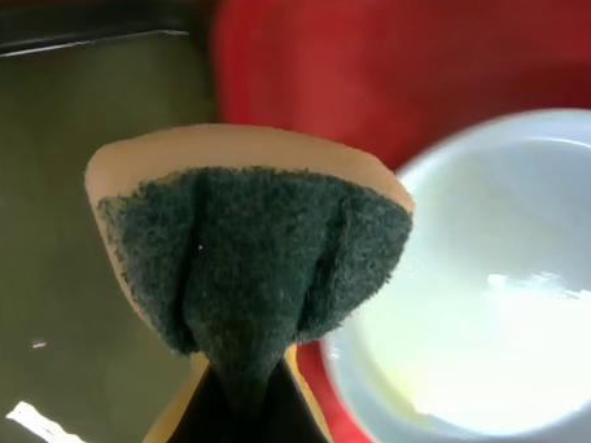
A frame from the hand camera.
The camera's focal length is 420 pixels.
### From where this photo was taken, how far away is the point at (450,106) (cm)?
20.0 cm

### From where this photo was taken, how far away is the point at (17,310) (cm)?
20.9 cm

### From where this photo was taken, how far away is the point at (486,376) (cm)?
22.8 cm

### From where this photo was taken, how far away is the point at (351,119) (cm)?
19.9 cm

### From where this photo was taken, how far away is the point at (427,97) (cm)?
19.9 cm

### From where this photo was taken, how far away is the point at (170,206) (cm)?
6.9 cm

